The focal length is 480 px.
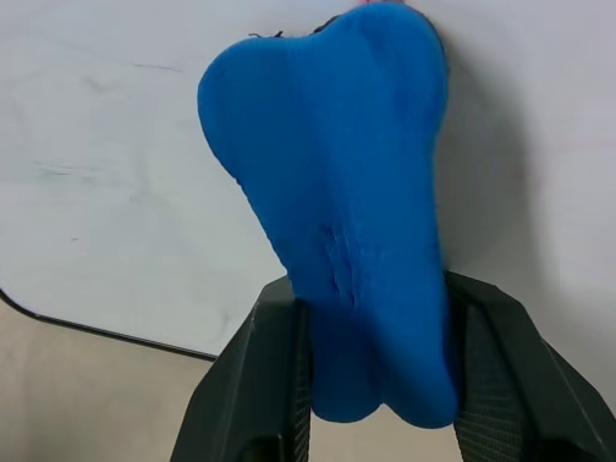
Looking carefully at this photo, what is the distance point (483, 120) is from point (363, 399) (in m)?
0.054

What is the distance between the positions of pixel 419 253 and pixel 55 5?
81 millimetres

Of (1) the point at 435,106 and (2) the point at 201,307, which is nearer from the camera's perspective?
(1) the point at 435,106

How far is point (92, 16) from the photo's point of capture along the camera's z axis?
90mm

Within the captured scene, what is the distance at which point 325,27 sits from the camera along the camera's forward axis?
0.230ft

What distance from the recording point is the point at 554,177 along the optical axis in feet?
0.277

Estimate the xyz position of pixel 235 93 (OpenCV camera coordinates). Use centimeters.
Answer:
(-1.1, -2.1, 7.4)

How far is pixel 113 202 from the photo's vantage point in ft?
0.389

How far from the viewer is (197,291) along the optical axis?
0.438 feet

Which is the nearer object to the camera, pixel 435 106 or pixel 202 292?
pixel 435 106

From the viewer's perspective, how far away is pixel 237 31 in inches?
3.42

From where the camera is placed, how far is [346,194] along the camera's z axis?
0.250 ft

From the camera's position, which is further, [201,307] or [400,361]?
[201,307]

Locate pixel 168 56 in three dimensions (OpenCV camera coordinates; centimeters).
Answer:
(-2.6, -3.3, 9.2)

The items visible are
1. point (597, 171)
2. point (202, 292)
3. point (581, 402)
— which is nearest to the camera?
point (581, 402)

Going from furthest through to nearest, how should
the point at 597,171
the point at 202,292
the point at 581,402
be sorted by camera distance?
the point at 202,292
the point at 597,171
the point at 581,402

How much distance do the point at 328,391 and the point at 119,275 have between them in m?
0.082

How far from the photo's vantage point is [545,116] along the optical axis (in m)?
0.079

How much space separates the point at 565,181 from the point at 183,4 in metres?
0.074

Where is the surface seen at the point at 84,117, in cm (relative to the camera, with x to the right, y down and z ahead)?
(-4.8, -2.5, 10.5)

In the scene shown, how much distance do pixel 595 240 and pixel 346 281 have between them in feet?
0.162

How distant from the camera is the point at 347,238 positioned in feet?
0.254

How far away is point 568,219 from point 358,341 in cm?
4.6
